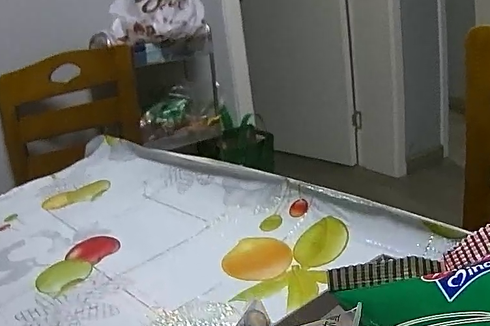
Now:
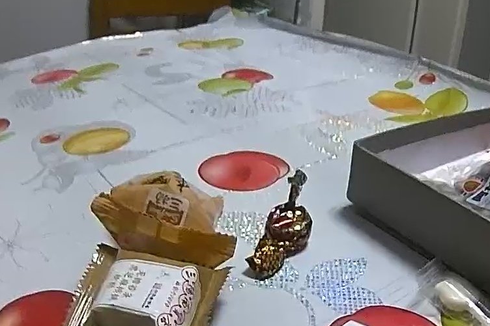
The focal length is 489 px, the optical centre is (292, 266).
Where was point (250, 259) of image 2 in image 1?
out of view
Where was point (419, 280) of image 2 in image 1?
out of view
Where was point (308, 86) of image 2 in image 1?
[154, 256]
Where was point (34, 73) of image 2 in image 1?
out of view
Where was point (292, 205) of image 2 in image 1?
out of view
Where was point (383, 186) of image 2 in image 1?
out of view
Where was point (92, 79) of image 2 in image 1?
out of view
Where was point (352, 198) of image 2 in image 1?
out of view
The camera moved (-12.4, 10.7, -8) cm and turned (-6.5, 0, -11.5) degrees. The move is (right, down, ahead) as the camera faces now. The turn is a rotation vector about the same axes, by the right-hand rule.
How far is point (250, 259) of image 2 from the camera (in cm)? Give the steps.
Same point in image 1: out of view, so can't triangulate
Estimated depth ≈ 23.6 cm
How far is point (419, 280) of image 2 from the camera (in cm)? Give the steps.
Same point in image 1: out of view, so can't triangulate
Estimated depth ≈ 24.0 cm
